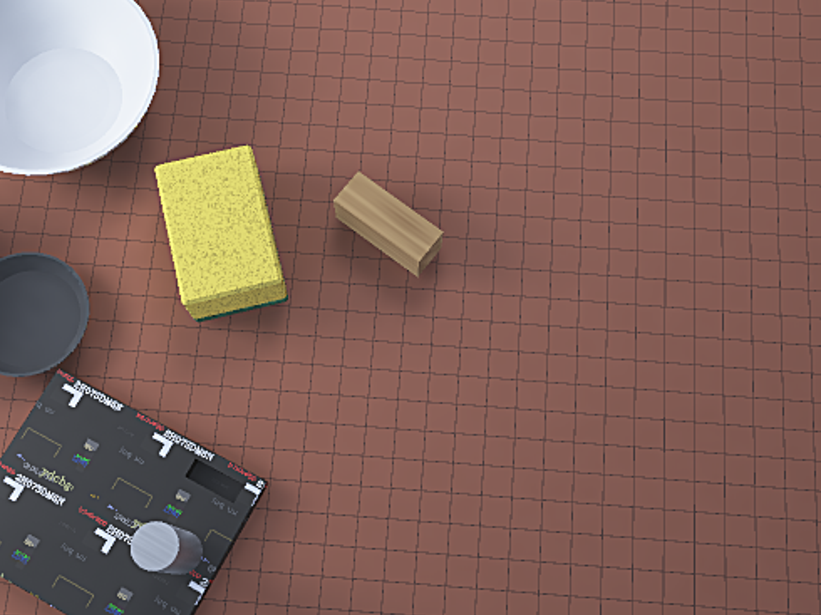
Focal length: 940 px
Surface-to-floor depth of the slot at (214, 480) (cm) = 0.9
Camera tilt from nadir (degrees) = 18
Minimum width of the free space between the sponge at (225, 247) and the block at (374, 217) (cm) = 4.0
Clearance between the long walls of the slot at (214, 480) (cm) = 1.2
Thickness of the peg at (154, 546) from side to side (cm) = 2.4
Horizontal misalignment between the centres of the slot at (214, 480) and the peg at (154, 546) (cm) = 4.3
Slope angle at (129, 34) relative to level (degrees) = 54
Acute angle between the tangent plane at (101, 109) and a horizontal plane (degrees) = 1
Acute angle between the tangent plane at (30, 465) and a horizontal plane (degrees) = 0
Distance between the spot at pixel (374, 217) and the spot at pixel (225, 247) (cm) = 8.9
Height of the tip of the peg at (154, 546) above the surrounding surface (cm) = 5.9
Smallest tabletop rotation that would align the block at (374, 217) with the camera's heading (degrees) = 56
